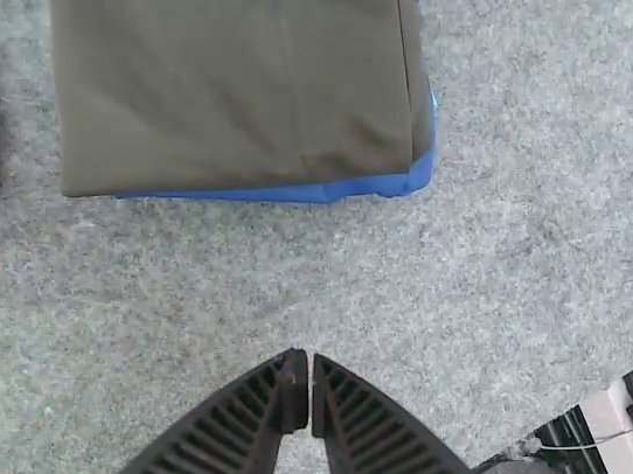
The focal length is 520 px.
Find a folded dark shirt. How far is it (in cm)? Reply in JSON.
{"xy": [236, 88], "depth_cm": 21.1}
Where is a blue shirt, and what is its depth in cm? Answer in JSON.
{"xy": [313, 188], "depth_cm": 24.0}
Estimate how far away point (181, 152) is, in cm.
21.2
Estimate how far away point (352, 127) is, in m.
0.212
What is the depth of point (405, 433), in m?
0.102
